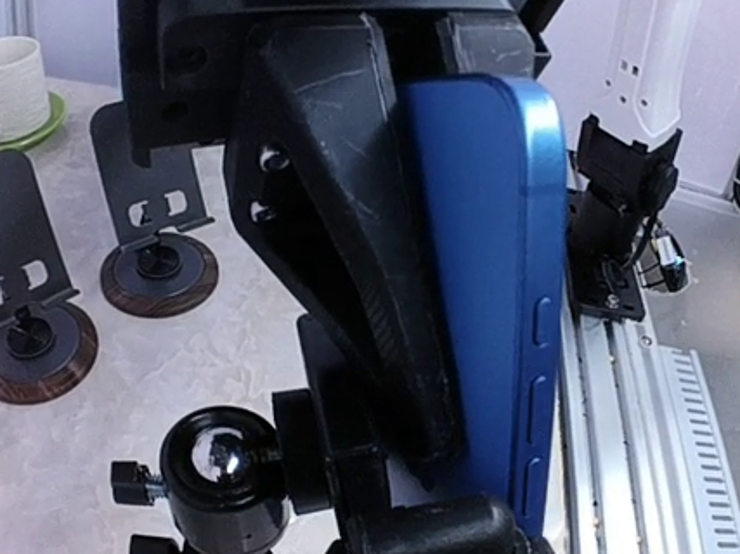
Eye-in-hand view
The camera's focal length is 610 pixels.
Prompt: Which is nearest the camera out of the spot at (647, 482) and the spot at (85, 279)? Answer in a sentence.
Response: Pretty sure it's the spot at (647, 482).

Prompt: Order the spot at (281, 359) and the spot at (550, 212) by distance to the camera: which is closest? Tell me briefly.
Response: Going with the spot at (550, 212).

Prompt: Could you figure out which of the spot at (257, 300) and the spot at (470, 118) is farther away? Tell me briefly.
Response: The spot at (257, 300).

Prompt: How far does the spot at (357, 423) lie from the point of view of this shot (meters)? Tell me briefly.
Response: Roughly 0.108 m from the viewpoint.

